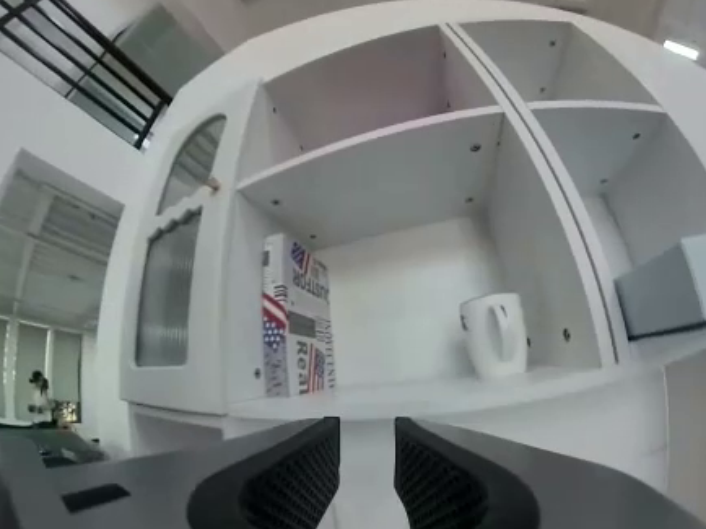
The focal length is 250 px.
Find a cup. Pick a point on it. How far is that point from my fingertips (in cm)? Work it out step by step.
Where the fingertips would meet: at (360, 410), depth ≈ 10.7 cm
Cup: at (495, 334), depth ≈ 25.8 cm
Ahead = object depth - fingertip depth = 25.8 - 10.7 = 15.1 cm
Right of the fingertips ≈ 14.0 cm
Down from the fingertips ≈ -0.8 cm
Straight-line distance = sqrt(ahead^2 + right^2 + down^2) = sqrt(15.1^2 + 14.0^2 + (-0.8)^2) = 20.6 cm
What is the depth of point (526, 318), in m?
0.348
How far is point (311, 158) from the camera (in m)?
0.306
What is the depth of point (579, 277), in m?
0.191
